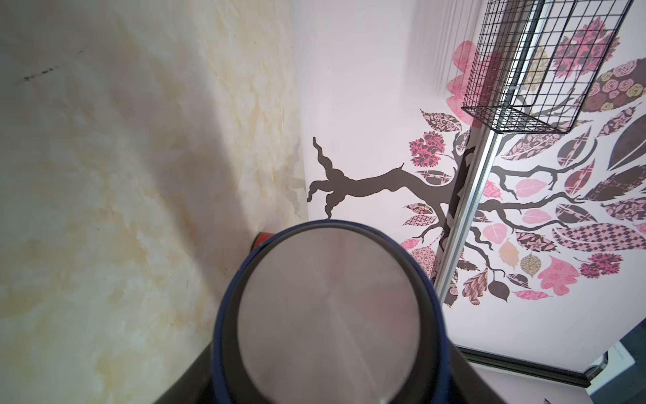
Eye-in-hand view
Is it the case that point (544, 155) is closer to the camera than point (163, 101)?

No.

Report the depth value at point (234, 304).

7.3 cm.

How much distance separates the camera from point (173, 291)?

21.6 cm.

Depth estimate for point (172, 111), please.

20.0 cm.

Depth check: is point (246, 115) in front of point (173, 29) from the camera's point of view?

No.

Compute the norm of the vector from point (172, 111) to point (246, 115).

11.9 cm.

